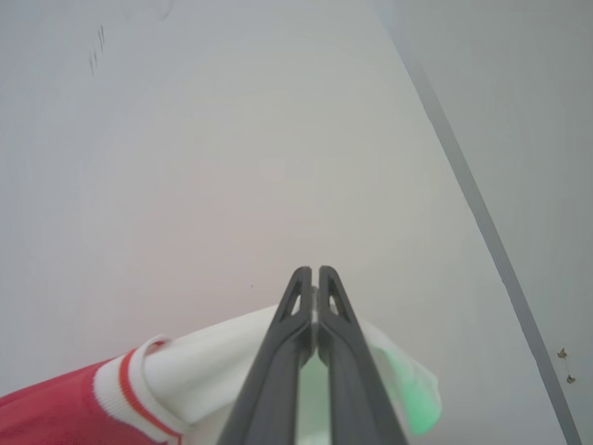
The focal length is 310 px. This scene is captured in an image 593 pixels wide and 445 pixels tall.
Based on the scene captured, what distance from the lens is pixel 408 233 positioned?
14.13 inches

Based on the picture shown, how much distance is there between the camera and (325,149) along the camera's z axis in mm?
380

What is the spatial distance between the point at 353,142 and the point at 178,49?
24.7cm

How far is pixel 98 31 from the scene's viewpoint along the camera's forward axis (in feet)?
1.346

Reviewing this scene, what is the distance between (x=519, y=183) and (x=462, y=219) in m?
0.096

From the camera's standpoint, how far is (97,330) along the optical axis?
37.9cm

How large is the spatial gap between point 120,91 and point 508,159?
50.6 centimetres

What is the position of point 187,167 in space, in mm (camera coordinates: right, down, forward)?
(-132, -66, 382)

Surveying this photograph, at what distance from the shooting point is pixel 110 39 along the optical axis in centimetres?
40.6

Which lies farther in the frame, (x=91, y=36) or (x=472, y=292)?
(x=91, y=36)

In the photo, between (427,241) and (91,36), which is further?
(91,36)

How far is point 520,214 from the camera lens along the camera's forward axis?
1.245 feet

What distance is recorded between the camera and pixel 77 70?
0.406 meters

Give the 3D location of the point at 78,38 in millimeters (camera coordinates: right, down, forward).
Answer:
(-279, -236, 409)

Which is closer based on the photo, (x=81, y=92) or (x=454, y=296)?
(x=454, y=296)

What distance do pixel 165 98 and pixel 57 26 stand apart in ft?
0.600

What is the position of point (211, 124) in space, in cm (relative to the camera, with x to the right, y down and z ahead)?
(-10.4, -12.0, 38.9)

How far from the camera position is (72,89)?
0.406 meters

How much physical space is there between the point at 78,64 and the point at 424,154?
45.5 cm

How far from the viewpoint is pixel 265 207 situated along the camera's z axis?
0.374m

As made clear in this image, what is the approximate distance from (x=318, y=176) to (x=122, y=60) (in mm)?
288
